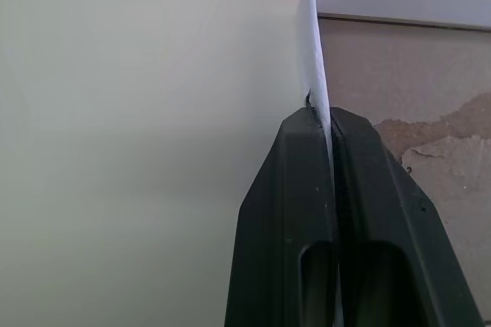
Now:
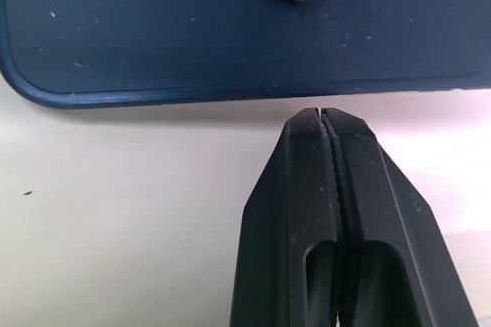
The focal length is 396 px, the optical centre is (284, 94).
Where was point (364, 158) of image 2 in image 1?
on the gripper
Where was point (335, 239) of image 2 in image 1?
on the gripper
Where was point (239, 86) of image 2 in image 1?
out of view
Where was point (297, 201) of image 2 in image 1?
on the gripper
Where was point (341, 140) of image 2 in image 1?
on the gripper
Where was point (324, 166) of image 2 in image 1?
on the gripper
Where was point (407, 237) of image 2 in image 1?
on the gripper
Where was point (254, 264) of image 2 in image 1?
on the gripper
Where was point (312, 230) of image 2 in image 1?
on the gripper
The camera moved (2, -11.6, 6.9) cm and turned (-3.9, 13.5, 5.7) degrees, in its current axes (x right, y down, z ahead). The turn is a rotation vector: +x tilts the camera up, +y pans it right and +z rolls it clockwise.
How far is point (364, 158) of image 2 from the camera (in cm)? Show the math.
Match in image 1: it moves with the camera, so can't triangulate
Depth ≈ 7.0 cm
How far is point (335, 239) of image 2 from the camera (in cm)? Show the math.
Match in image 1: it moves with the camera, so can't triangulate
Depth ≈ 5.8 cm
